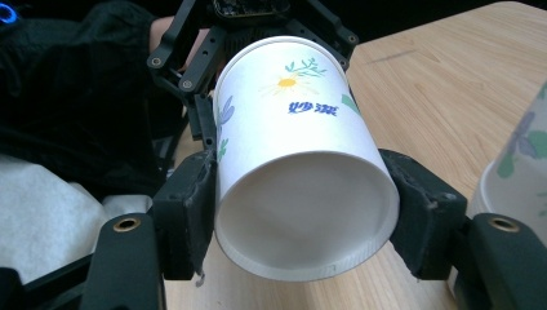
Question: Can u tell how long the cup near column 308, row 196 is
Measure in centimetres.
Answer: Approximately 8.8 cm

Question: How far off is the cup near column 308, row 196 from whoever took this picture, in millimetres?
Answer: Approximately 75 mm

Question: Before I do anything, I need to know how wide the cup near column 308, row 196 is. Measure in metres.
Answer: Approximately 0.045 m

